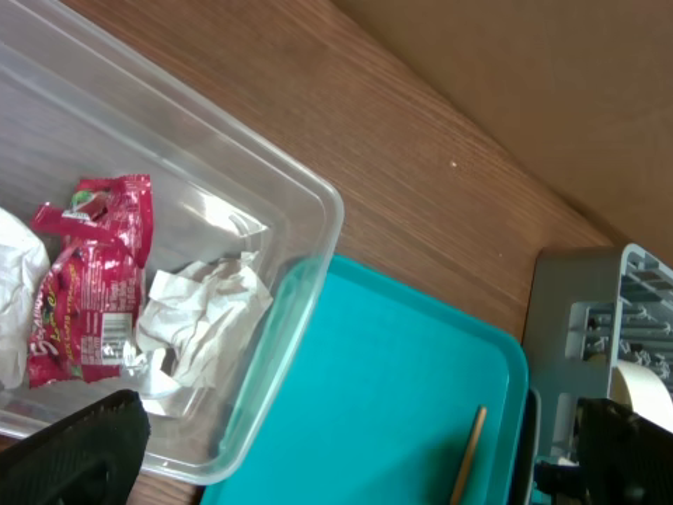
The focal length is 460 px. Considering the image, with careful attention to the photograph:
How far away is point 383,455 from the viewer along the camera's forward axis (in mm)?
403

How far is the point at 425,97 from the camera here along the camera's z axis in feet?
1.575

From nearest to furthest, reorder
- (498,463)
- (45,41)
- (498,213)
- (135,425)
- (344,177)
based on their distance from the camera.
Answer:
1. (135,425)
2. (45,41)
3. (344,177)
4. (498,463)
5. (498,213)

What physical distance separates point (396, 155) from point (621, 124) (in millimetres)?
222

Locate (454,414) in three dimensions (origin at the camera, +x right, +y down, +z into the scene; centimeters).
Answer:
(11.8, 16.1, 44.5)

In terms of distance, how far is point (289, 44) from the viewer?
1.348ft

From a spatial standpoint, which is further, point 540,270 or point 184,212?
point 540,270

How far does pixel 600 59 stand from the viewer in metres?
0.375

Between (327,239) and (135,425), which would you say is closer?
(135,425)

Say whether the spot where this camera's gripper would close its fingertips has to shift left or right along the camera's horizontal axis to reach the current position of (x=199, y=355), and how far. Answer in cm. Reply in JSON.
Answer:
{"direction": "left", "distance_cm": 9.5}

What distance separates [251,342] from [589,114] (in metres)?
0.383

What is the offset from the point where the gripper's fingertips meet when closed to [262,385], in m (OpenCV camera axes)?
(-0.047, 0.043, 0.173)

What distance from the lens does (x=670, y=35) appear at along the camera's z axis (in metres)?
0.332

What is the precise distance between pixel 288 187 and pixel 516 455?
14.47 inches

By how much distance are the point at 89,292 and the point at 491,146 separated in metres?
0.432

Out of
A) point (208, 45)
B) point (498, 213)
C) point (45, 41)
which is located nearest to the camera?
point (45, 41)

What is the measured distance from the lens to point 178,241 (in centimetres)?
34.8

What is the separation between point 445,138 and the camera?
0.487 metres

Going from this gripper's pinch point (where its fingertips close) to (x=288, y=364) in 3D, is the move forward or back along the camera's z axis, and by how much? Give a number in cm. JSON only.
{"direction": "forward", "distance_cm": 17.1}

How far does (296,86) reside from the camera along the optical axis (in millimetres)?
409

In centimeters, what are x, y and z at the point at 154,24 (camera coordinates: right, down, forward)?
(-14.0, -17.7, 36.1)

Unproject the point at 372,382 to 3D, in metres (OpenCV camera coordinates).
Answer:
(0.033, 0.116, 0.407)

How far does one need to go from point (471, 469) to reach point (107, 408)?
44.6 centimetres

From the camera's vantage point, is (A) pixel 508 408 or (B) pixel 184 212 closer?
(B) pixel 184 212

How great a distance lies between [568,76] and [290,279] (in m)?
0.312

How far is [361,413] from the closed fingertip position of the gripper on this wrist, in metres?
0.322

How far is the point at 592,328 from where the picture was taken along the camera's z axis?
1.468 feet
